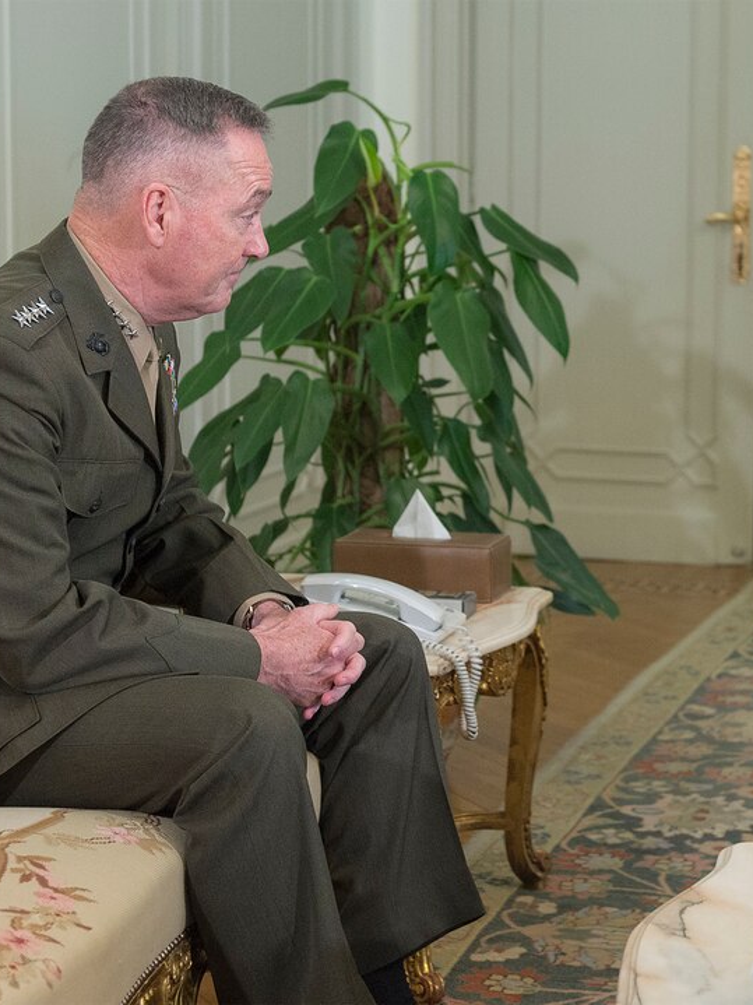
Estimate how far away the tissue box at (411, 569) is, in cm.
284.2
